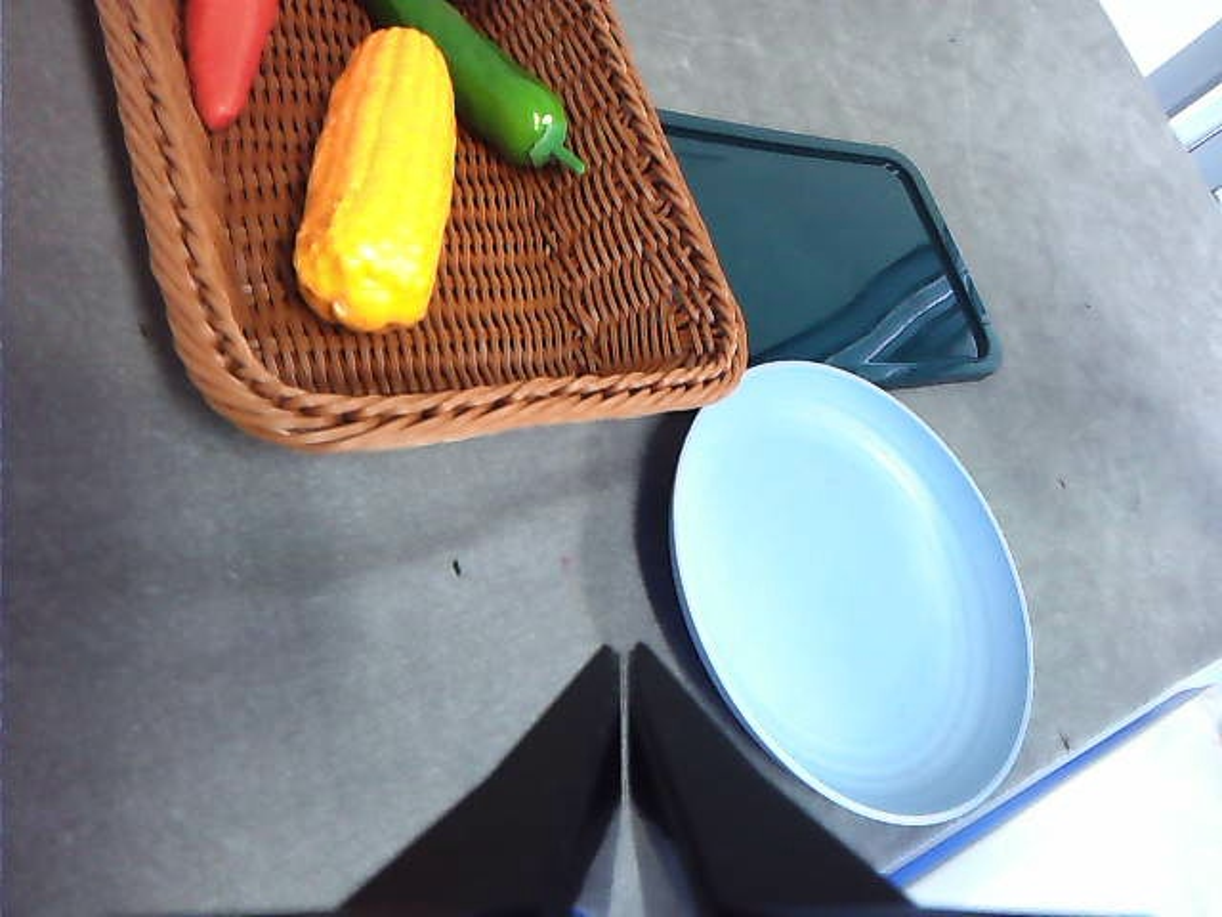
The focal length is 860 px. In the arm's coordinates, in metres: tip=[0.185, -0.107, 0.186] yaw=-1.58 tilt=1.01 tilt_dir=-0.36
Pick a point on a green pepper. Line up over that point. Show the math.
Green pepper: pixel (503, 104)
Going straight down, the gripper lands at: (347, 844)
Gap right in the picture: about 0.004 m
Gap up in the picture: about 0.265 m
Picture right, in the arm's axes = (cos(yaw), sin(yaw)) = (cos(-1.58), sin(-1.58)) = (-0.009, -1.000)
Picture up, in the arm's axes = (-sin(yaw), cos(yaw)) = (1.000, -0.009)
Move = gap right * picture right + gap up * picture up = 0.004 * (-0.009, -1.000) + 0.265 * (1.000, -0.009) = (0.265, -0.006) m
New position = tip + move = (0.185, -0.107) + (0.265, -0.006) = (0.450, -0.113) m
Length of the move = sqrt(0.265^2 + (-0.006)^2) = 0.265 m
Already lined up (within 0.02 m)? 0.265 >= 0.02, so no
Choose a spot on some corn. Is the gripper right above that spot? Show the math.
Corn: pixel (375, 218)
Going straight down, the gripper lands at: (347, 844)
Gap right in the picture: about -0.037 m (as if seen from straight overhead; perspective puts the point's pixel right of the landing spot)
Gap up in the picture: about 0.166 m
Picture right, in the arm's axes = (cos(yaw), sin(yaw)) = (cos(-1.58), sin(-1.58)) = (-0.009, -1.000)
Picture up, in the arm's axes = (-sin(yaw), cos(yaw)) = (1.000, -0.009)
Move = gap right * picture right + gap up * picture up = -0.037 * (-0.009, -1.000) + 0.166 * (1.000, -0.009) = (0.166, 0.036) m
New position = tip + move = (0.185, -0.107) + (0.166, 0.036) = (0.351, -0.071) m
Length of the move = sqrt(0.166^2 + 0.036^2) = 0.170 m
Lined up (within 0.02 m)? 0.170 >= 0.02, so no
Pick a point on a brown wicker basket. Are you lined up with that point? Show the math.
Brown wicker basket: pixel (583, 306)
Going straight down, the gripper lands at: (347, 844)
Gap right in the picture: about 0.055 m
Gap up in the picture: about 0.205 m
Picture right, in the arm's axes = (cos(yaw), sin(yaw)) = (cos(-1.58), sin(-1.58)) = (-0.009, -1.000)
Picture up, in the arm's axes = (-sin(yaw), cos(yaw)) = (1.000, -0.009)
Move = gap right * picture right + gap up * picture up = 0.055 * (-0.009, -1.000) + 0.205 * (1.000, -0.009) = (0.205, -0.057) m
New position = tip + move = (0.185, -0.107) + (0.205, -0.057) = (0.390, -0.164) m
Length of the move = sqrt(0.205^2 + (-0.057)^2) = 0.213 m
Lined up (within 0.02 m)? 0.213 >= 0.02, so no
